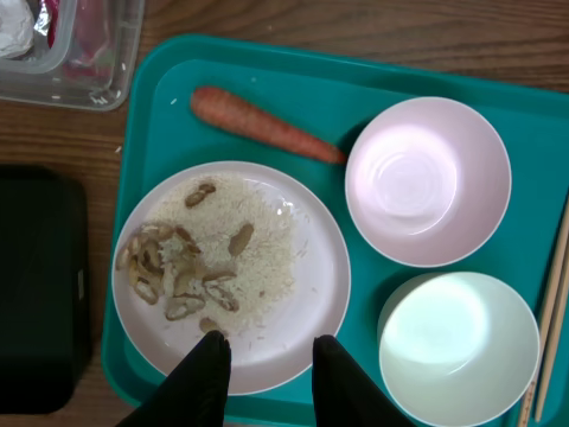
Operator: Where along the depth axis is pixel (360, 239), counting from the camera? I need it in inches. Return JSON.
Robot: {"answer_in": 12.7}
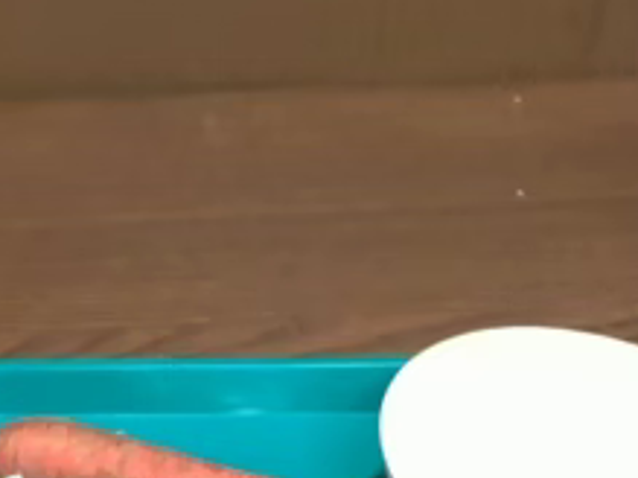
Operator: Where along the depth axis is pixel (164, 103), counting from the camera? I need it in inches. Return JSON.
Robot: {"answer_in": 23.5}
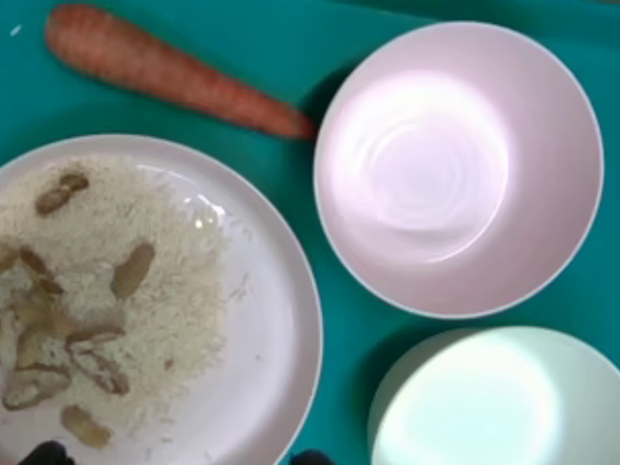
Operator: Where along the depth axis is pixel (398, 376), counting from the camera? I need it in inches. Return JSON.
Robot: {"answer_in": 12.1}
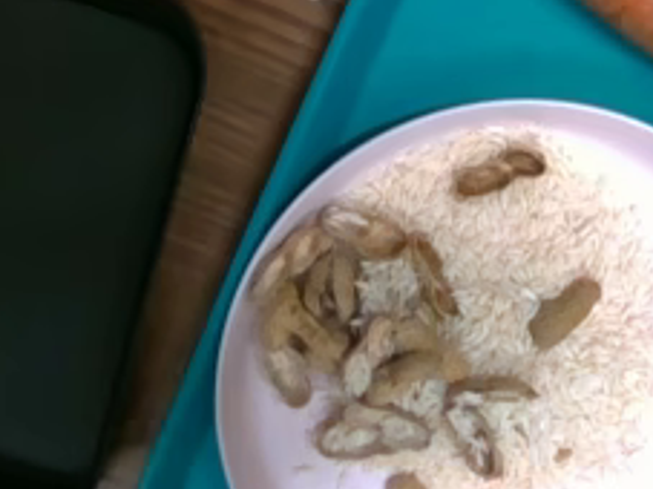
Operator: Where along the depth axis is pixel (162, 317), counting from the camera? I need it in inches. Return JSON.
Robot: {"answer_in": 12.1}
